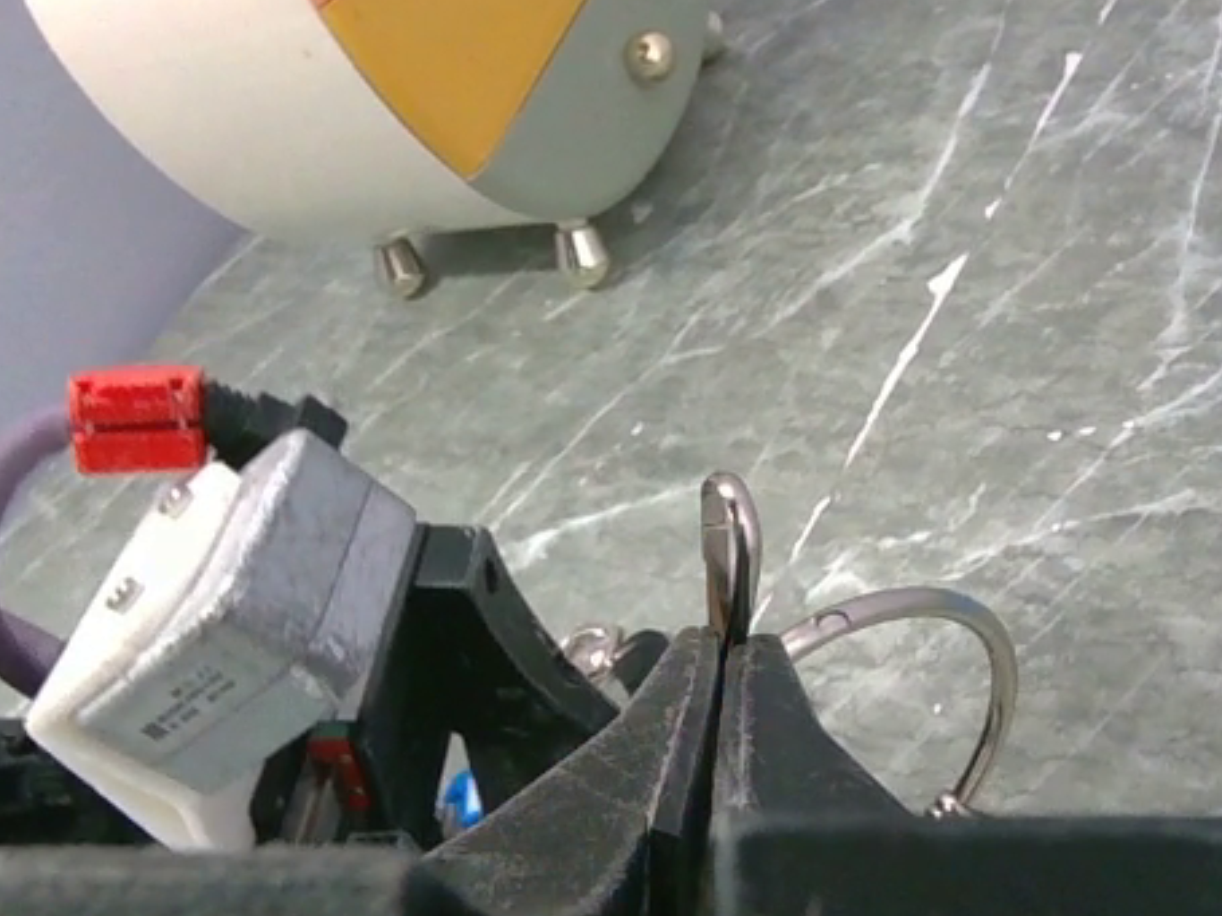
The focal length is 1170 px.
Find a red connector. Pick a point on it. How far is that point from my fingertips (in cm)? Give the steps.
Where the fingertips would meet: pixel (733, 657), depth ≈ 14.9 cm
Red connector: pixel (135, 406), depth ≈ 17.6 cm
Ahead = object depth - fingertip depth = 17.6 - 14.9 = 2.7 cm
Right of the fingertips ≈ -9.2 cm
Down from the fingertips ≈ -3.4 cm
Straight-line distance = sqrt(ahead^2 + right^2 + down^2) = sqrt(2.7^2 + (-9.2)^2 + (-3.4)^2) = 10.2 cm
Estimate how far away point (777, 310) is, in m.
0.48
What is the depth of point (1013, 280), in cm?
43.0
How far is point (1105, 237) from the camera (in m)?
0.42
